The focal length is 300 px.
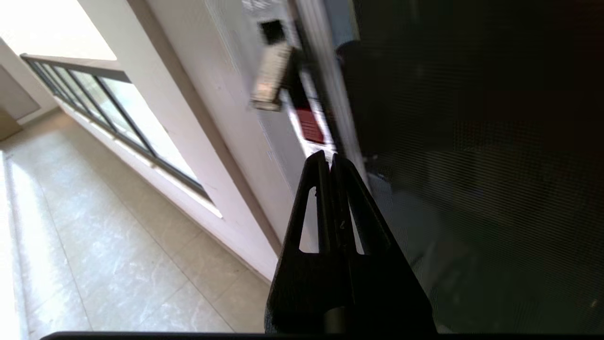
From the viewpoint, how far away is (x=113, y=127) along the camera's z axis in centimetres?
266.8

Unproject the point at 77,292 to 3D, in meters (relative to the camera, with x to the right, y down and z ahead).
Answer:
(-1.553, 0.849, 2.085)

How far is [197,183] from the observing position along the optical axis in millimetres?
1661

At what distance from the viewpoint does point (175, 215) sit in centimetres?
238.9

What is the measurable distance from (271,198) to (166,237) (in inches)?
66.18

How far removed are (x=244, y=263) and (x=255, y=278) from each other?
12.2 cm

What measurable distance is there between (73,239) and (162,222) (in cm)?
91.2

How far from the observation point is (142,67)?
849 mm

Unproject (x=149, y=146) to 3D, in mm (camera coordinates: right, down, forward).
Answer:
(-1042, -156, 2068)

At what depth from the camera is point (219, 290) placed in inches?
68.34

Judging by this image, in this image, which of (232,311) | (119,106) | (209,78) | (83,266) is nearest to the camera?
(209,78)

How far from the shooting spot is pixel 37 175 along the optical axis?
393.3cm

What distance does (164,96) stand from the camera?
866 mm

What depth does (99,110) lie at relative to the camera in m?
2.573

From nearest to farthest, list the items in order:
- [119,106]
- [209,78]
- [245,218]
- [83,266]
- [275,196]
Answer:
[209,78]
[275,196]
[245,218]
[119,106]
[83,266]

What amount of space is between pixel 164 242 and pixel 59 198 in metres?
1.949

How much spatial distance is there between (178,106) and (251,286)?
3.850 ft

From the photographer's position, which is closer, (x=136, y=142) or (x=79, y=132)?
(x=136, y=142)

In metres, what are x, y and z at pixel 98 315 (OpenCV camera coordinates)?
(-1.264, 0.903, 1.873)

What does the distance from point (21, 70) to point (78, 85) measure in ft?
12.484

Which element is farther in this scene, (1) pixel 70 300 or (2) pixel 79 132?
(2) pixel 79 132

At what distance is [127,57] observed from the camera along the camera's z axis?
88.1 centimetres
